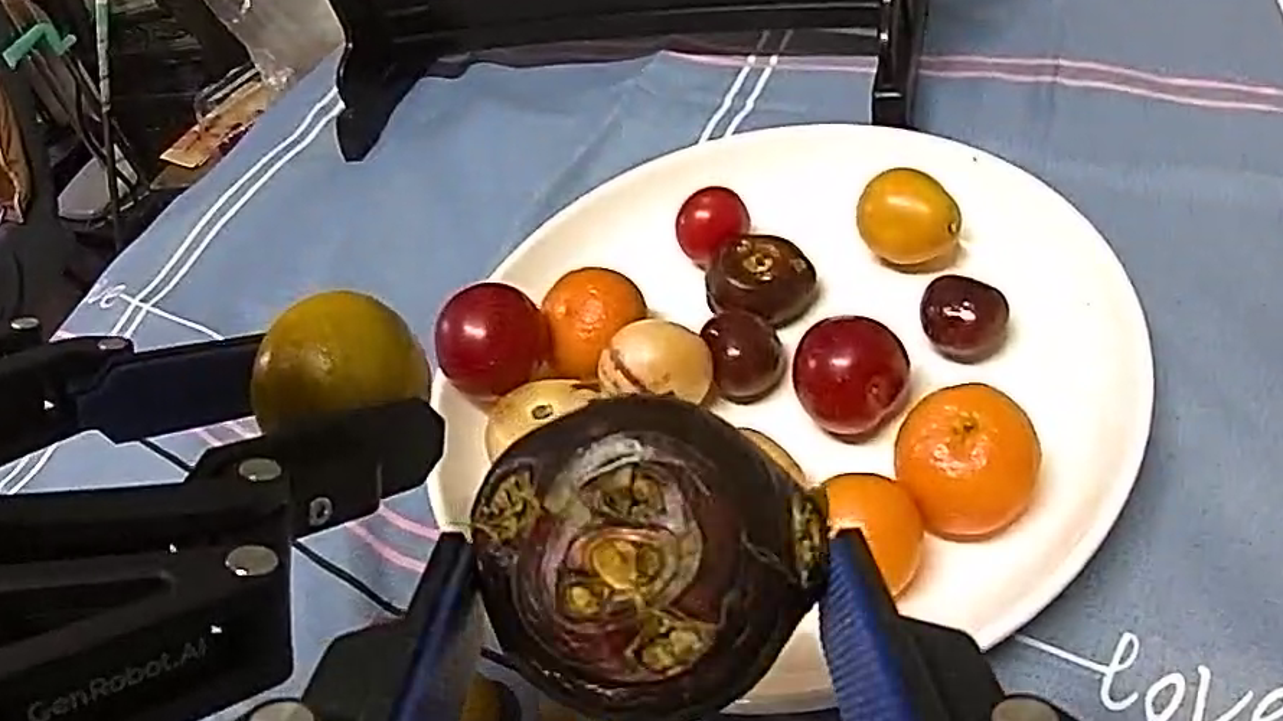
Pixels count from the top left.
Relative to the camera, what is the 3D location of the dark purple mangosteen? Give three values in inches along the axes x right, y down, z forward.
(0.0, 1.1, 4.1)
